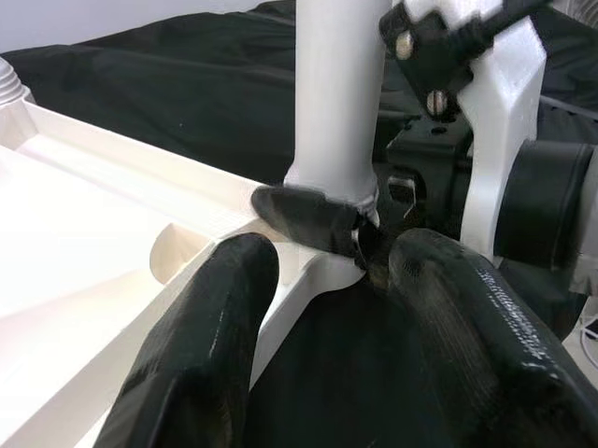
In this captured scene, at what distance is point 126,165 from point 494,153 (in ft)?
0.755

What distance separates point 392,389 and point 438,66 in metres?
0.149

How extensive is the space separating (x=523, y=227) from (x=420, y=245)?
0.163 ft

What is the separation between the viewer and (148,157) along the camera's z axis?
0.245m

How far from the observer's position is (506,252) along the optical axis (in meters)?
0.123

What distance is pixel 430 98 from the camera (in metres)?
0.117

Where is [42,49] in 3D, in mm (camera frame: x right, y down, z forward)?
(-294, -197, 433)

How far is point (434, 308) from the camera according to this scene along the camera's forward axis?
0.240ft

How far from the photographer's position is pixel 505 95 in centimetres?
10.5

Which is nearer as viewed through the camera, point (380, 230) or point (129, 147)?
point (380, 230)

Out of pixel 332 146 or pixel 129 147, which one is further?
pixel 129 147

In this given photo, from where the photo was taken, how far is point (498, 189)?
0.377 feet

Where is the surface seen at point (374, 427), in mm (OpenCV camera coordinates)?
(33, 94, 173)

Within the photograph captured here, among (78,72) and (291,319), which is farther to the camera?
(78,72)

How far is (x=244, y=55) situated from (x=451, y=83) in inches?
18.90

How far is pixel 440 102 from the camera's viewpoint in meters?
0.117

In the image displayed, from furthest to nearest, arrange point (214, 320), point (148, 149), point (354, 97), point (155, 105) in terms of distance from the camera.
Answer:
point (155, 105) → point (148, 149) → point (354, 97) → point (214, 320)

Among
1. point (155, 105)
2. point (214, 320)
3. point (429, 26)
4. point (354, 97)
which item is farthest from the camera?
point (155, 105)

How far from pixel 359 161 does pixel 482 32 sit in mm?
82

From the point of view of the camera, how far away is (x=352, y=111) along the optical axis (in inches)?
6.33

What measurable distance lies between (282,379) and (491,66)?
16.1 cm

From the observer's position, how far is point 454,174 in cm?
12.9

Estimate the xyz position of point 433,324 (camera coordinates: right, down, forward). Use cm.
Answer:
(2.6, 2.0, 7.3)
